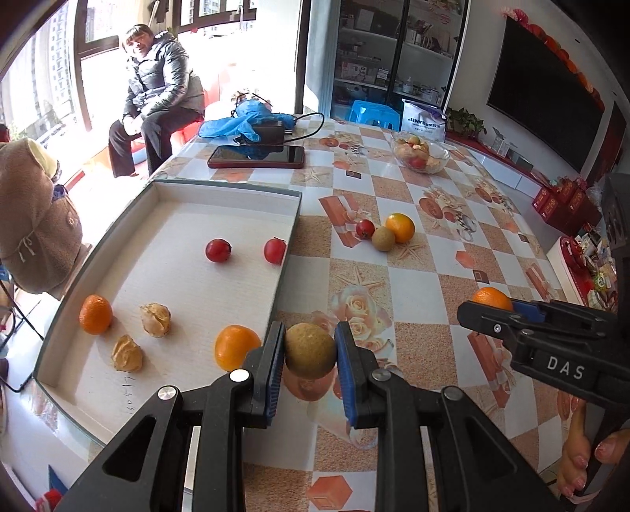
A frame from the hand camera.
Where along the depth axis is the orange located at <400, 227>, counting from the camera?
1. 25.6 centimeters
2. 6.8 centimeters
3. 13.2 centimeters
1. 25.6 centimeters
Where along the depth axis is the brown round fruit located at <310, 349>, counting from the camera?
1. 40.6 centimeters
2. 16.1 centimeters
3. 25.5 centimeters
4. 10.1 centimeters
4. 10.1 centimeters
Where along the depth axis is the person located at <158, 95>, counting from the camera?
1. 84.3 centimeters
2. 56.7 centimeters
1. 84.3 centimeters
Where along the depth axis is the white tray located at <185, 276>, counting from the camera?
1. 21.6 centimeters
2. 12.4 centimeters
1. 21.6 centimeters
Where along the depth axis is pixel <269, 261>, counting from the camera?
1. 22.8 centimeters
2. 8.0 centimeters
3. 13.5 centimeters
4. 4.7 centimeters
1. 22.8 centimeters
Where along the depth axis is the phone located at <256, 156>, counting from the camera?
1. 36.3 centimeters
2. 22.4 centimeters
1. 36.3 centimeters
